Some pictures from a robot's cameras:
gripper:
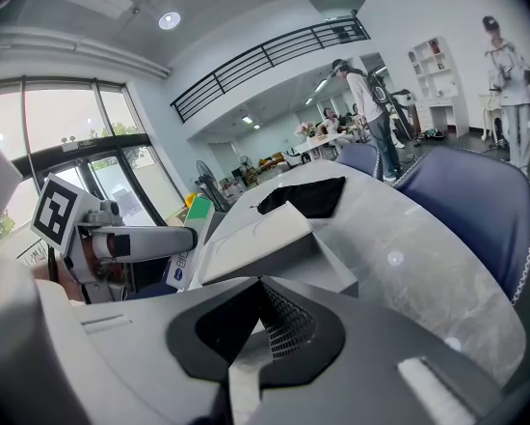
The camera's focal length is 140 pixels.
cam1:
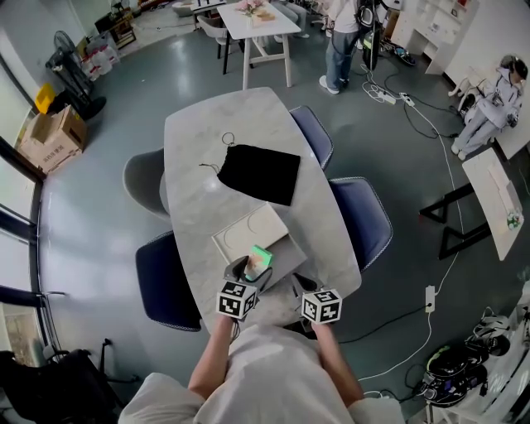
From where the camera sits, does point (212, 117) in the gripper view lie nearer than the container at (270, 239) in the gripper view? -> No
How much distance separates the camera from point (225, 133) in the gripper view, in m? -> 4.87
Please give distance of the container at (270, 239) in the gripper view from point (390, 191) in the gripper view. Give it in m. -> 0.34
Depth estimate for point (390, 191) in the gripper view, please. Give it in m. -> 0.31
